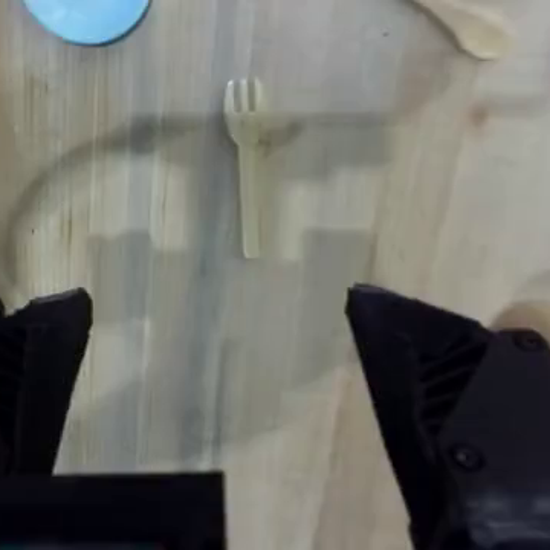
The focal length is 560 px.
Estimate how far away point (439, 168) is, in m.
0.352
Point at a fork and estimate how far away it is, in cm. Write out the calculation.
Location: (245, 101)
Edge pixels: (245, 80), (245, 257)
Span in the image = 257 - 80 = 177 px
Physical span ≈ 11.2 cm
Depth = focal length * physical span / span in the image = 560 * 11.2 / 177 = 35.4 cm
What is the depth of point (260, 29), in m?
0.333
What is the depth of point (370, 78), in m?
0.339
